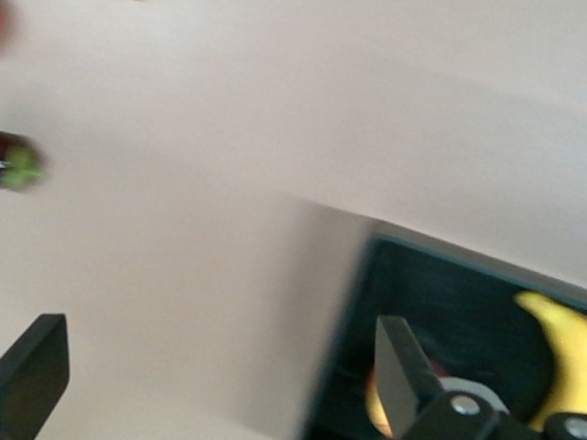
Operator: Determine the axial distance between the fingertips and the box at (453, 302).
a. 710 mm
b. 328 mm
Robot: b. 328 mm
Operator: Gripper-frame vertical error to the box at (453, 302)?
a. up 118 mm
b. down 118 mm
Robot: b. down 118 mm
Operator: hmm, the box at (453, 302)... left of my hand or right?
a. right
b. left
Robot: a. right
